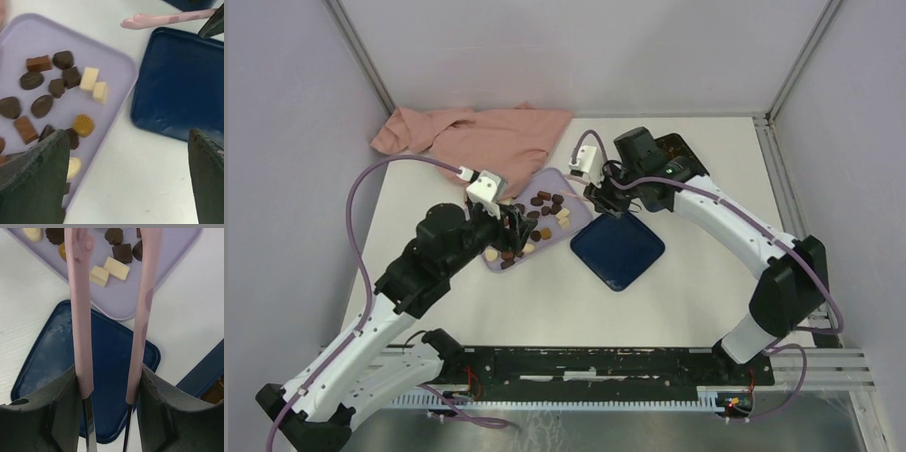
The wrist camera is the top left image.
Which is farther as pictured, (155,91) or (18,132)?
(155,91)

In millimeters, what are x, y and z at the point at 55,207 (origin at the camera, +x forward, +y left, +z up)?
(122, 22, -38)

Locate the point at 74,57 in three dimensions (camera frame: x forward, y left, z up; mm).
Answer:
(464, 57, 85)

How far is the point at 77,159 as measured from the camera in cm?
39.7

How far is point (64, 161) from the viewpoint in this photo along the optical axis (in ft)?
0.45

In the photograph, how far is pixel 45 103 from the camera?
16.28 inches

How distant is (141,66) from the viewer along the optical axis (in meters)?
0.46

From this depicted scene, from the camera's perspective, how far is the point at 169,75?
462 millimetres

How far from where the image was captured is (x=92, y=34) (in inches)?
19.05

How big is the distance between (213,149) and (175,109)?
0.34m

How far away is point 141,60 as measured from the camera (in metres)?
0.47

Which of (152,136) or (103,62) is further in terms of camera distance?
(103,62)

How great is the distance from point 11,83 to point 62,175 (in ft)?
1.11

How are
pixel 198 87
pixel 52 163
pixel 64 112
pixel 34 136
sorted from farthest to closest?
pixel 198 87, pixel 64 112, pixel 34 136, pixel 52 163

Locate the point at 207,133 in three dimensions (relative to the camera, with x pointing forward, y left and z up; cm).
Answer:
(43.0, -14.1, -3.2)

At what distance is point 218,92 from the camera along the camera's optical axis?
455 mm

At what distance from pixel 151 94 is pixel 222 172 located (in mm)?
360

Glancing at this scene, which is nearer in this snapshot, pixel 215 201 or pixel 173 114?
pixel 215 201

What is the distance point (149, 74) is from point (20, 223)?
1.297 ft

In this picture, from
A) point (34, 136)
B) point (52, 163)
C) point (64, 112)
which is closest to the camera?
point (52, 163)

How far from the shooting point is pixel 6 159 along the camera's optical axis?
387 mm

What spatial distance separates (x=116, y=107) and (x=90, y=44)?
0.12m

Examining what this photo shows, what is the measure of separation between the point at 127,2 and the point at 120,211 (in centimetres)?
34.6
